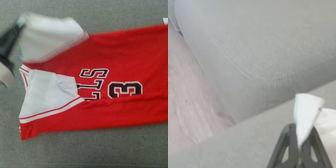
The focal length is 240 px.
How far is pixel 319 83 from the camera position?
49.4 cm

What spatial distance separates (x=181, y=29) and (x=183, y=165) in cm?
107.5

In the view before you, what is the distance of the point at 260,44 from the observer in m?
0.580

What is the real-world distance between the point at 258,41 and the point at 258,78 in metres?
0.121

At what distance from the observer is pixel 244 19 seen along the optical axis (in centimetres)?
72.7

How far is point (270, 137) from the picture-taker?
294 mm

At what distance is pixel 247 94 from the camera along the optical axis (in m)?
0.527

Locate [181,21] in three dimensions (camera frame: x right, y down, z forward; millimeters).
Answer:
(-307, -276, 1201)

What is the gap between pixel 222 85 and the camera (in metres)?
0.670

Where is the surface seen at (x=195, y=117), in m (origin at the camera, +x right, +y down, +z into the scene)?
(-0.221, 0.135, 1.014)

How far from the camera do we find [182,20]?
1.168m

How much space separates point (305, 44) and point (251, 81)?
0.147m

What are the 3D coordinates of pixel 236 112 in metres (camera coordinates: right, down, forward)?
(-0.036, 0.069, 0.599)

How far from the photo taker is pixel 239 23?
72.2cm

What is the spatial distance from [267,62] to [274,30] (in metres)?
0.130

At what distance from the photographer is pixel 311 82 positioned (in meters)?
0.490

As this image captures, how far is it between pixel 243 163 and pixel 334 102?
0.148 meters
